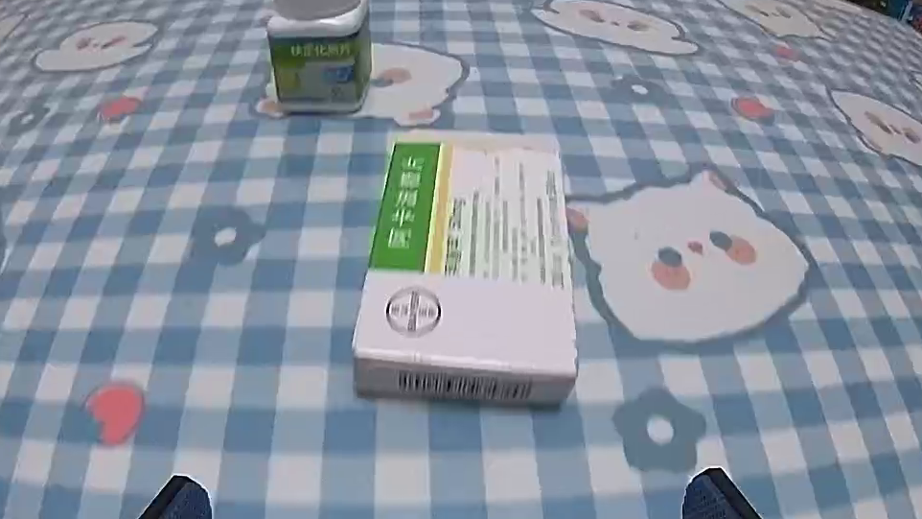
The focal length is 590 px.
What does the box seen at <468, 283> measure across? about 60 mm
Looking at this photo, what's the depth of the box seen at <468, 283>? about 169 mm
